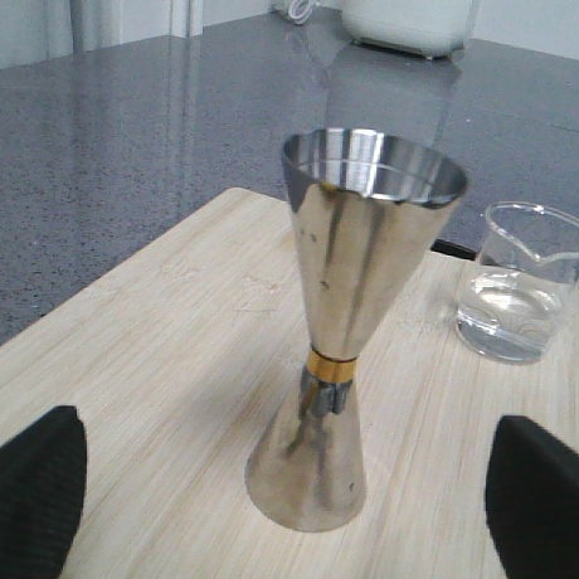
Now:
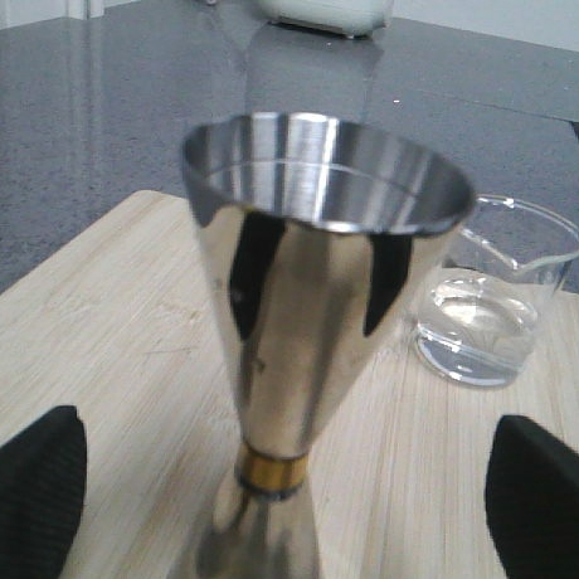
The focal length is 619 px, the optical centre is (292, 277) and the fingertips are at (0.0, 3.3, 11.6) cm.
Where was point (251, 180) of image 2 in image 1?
[325, 172]
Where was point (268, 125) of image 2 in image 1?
[338, 136]
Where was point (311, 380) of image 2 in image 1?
[358, 298]
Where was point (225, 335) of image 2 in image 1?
[305, 266]
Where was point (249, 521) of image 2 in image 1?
[312, 404]
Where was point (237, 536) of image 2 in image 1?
[304, 415]
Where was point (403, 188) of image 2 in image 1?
[424, 179]
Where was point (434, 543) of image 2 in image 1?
[453, 462]
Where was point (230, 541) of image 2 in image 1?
[299, 419]
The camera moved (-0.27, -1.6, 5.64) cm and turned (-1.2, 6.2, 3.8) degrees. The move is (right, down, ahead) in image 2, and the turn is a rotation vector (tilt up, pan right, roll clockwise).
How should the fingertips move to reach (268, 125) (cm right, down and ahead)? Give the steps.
Match in image 1: (338, 136)
Lens distortion: small
With the camera's turn undone = (338, 136) rotated by (1.2, -6.2, -3.8) degrees = (261, 122)
Disparity in x = 261 - 268 = -7 px, too small to triangulate
Depth ≈ 11.0 cm
Right of the camera = (x - centre x) × depth / focal length = (268 - 292) × 11.0 / 619 = -0.4 cm
Down from the camera = (y - centre y) × depth / focal length = (125 - 277) × 11.0 / 619 = -2.7 cm
From the fingertips = (right, down, depth) - fingertips = (-0.4, -2.7, 11.0) - (0.0, 3.3, 11.6) = (-0.4, -6.0, -0.6) cm
Between the fingers? no
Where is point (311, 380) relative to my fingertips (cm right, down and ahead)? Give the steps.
Match in image 1: (358, 298)
Lens distortion: small
With the camera's turn undone = (358, 298) rotated by (1.2, -6.2, -3.8) degrees = (292, 283)
Disparity in y = 283 - 380 = -97 px
Pixels from centre = 283 - 277 = 6 px
Depth = (focal length × move down - pixels from centre × move ahead) / disparity = (619 × (-1.6) - 6 × 5.64) / (-97) = (-990.4 - 33.84) / (-97) = -1024.24 / (-97) = 10.6 cm
Right of the camera = (x - centre x) × depth / focal length = (311 - 292) × 10.6 / 619 = 0.3 cm
Down from the camera = (y - centre y) × depth / focal length = (380 - 277) × 10.6 / 619 = 1.8 cm
From the fingertips = (right, down, depth) - fingertips = (0.3, 1.8, 10.6) - (0.0, 3.3, 11.6) = (0.3, -1.5, -1.0) cm
Between the fingers? no
